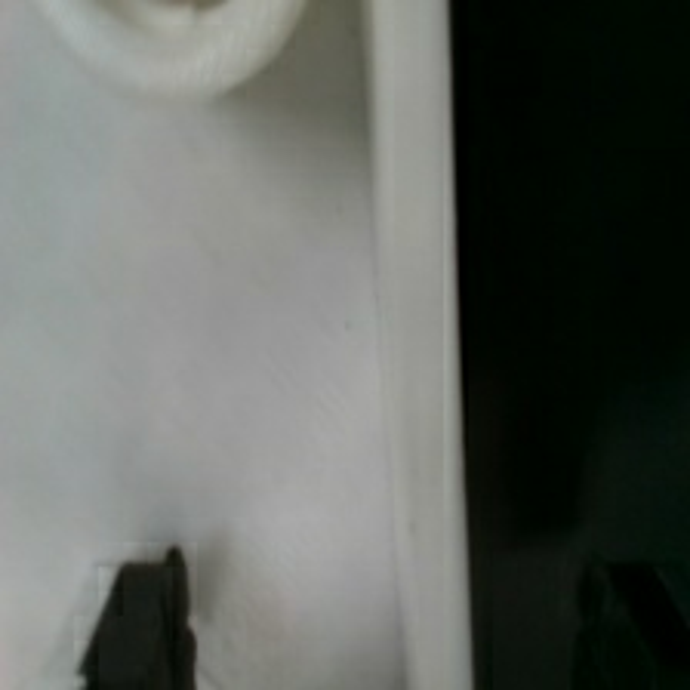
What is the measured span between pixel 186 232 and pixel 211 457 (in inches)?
0.90

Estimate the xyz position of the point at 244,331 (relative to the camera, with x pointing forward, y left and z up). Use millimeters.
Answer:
(83, 18, 1)

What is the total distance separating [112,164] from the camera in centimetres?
7.8

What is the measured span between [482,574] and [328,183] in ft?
0.150

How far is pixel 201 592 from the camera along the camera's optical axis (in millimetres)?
92

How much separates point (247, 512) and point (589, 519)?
0.060 m

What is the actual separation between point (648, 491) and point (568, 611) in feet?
0.058

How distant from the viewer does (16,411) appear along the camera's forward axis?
82 mm

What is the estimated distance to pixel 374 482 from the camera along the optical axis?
8.9 centimetres

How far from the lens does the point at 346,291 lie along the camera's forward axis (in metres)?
0.082

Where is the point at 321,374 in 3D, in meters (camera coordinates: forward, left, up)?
(0.085, 0.005, -0.003)

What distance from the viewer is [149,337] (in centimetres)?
8.2

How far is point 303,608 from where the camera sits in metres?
0.093

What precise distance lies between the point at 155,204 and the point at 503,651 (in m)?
0.073

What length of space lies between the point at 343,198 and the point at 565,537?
1.95 inches

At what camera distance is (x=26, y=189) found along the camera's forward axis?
77 mm

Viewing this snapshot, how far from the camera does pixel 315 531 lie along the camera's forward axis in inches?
3.56

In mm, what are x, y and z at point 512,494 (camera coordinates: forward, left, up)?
(81, -27, -15)
